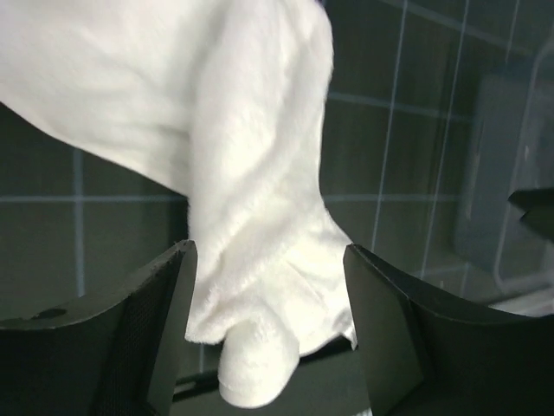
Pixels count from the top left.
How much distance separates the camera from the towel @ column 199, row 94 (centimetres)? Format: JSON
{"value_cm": 25.2}
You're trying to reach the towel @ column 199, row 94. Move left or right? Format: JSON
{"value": "left"}
